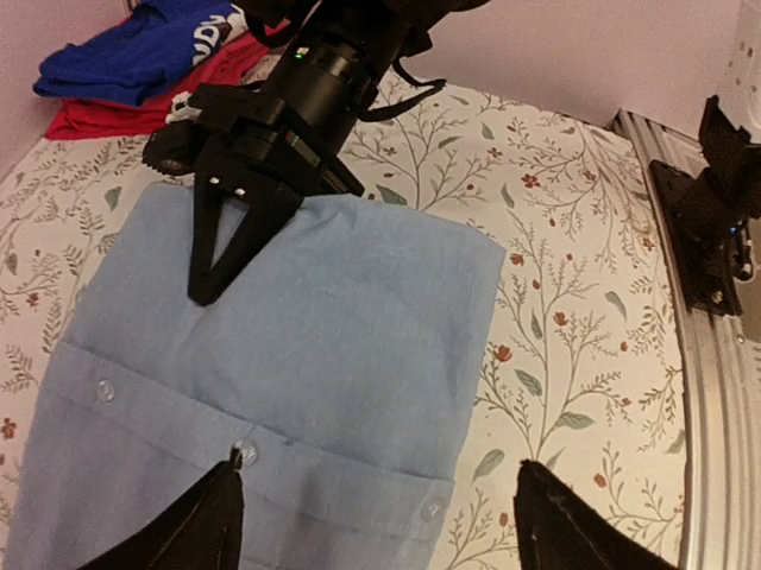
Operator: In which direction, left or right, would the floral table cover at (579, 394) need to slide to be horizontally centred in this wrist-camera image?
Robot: Left
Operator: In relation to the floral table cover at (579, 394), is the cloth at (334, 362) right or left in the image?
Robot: Left
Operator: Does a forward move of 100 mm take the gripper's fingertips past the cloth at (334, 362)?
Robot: Yes
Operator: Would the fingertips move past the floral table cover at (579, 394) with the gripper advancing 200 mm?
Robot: Yes
